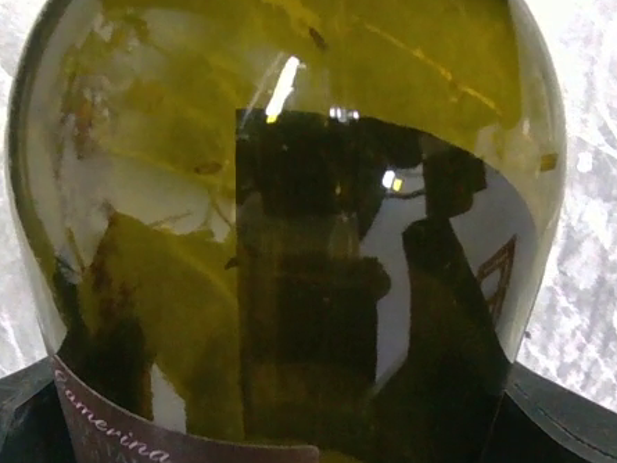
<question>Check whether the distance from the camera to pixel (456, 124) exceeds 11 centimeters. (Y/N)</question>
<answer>N</answer>
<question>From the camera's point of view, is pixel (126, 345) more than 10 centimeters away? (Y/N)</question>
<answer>N</answer>
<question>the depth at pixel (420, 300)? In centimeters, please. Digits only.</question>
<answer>6.4</answer>
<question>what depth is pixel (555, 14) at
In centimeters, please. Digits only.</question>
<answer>23.3</answer>
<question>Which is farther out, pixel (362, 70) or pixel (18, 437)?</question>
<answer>pixel (18, 437)</answer>
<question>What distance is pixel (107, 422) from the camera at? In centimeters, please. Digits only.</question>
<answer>6.8</answer>
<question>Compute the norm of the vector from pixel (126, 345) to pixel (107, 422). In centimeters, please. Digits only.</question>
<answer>1.2</answer>
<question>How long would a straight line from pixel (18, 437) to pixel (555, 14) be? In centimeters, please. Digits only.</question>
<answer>23.0</answer>
